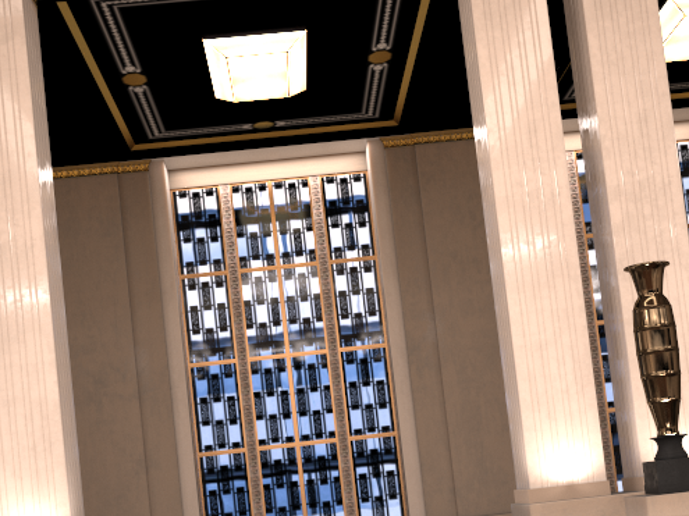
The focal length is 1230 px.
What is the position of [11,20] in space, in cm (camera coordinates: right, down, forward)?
(-300, -212, 1145)

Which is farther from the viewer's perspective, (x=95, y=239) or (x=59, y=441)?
(x=95, y=239)

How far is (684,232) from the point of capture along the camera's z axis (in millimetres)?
11266

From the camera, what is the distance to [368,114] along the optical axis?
696 inches

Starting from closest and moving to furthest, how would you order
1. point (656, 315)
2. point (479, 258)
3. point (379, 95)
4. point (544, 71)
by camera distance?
1. point (656, 315)
2. point (544, 71)
3. point (379, 95)
4. point (479, 258)

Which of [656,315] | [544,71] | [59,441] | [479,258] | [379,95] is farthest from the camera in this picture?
[479,258]

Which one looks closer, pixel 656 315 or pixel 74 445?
pixel 656 315

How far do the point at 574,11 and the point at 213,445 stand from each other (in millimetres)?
8900

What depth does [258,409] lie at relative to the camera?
18127 mm

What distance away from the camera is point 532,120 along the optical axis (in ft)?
37.5

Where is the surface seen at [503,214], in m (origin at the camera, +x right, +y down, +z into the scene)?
(1.44, -0.38, 11.24)

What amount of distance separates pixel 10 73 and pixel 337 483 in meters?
8.77

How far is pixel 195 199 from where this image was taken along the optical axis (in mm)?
18722

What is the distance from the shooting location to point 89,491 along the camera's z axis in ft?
56.3

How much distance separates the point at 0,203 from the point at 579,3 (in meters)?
5.63

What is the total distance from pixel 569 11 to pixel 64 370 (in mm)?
5901

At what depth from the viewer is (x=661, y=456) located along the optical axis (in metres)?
9.53

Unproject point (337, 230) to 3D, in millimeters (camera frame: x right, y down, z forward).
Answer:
(-104, -405, 18698)

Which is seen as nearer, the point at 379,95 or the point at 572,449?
the point at 572,449

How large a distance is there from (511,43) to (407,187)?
6.77 m

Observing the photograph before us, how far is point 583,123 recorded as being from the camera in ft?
39.2

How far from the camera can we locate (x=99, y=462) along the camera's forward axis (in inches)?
679

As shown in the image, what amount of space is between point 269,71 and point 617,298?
564 cm
